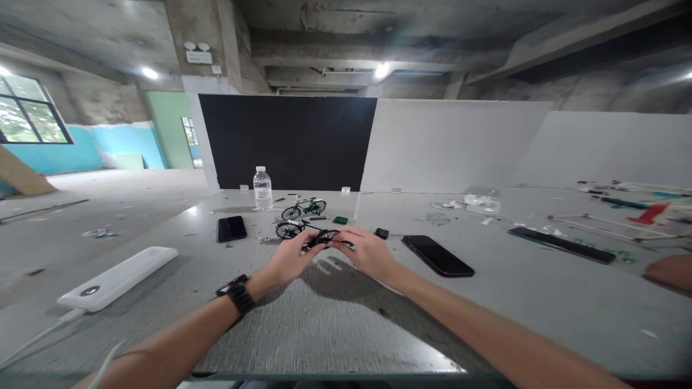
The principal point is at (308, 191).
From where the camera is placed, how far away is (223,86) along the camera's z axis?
5.802ft

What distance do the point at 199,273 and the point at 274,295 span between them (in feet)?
0.562

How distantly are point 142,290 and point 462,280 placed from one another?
0.612 metres

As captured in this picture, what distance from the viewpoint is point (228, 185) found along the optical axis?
3.159 ft

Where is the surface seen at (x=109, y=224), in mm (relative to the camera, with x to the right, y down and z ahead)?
(-2182, 476, 1837)

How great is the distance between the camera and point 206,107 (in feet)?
2.559

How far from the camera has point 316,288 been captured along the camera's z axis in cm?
30.9

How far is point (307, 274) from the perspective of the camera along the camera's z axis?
1.126 feet

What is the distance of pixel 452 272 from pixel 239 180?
978 millimetres

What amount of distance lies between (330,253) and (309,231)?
5.03 inches

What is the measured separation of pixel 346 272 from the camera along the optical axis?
1.149 ft

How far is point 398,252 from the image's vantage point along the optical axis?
1.378 feet

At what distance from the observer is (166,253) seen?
0.369 m

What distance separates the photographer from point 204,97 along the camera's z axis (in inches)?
30.09

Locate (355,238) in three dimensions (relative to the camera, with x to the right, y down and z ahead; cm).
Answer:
(8.6, 11.6, 31.0)

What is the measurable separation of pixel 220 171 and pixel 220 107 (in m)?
0.407

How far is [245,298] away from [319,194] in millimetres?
700

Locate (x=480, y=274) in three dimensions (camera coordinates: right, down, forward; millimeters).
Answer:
(363, 234, 354)
